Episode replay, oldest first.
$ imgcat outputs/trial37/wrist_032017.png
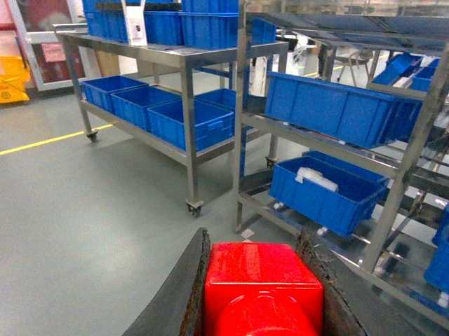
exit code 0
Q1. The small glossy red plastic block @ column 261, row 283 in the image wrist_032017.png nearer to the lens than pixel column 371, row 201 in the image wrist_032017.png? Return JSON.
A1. {"answer": true}

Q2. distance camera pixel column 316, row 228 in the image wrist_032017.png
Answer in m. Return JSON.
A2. {"answer_m": 1.32}

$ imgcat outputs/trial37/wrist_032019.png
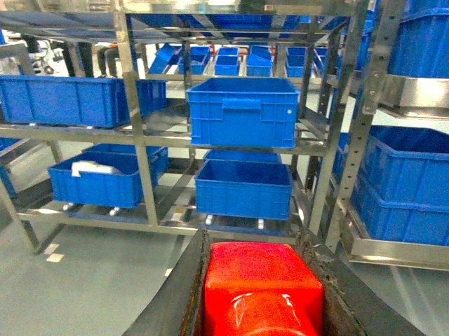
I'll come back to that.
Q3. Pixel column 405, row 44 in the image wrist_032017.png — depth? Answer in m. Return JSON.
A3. {"answer_m": 1.09}

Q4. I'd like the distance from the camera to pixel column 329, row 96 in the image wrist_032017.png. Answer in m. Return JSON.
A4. {"answer_m": 0.96}

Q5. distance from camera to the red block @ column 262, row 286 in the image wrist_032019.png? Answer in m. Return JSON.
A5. {"answer_m": 0.07}

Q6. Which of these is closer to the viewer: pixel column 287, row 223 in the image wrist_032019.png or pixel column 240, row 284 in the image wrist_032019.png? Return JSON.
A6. {"answer": "pixel column 240, row 284 in the image wrist_032019.png"}

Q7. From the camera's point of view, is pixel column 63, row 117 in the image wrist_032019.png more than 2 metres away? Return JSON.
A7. {"answer": false}

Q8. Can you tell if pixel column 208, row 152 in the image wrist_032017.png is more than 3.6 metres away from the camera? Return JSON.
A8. {"answer": false}

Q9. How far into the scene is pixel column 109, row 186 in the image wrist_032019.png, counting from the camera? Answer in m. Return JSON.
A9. {"answer_m": 1.27}

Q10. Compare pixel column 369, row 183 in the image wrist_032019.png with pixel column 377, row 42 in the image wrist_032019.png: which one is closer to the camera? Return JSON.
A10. {"answer": "pixel column 377, row 42 in the image wrist_032019.png"}

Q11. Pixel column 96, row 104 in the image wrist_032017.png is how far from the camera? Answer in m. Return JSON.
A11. {"answer_m": 2.19}

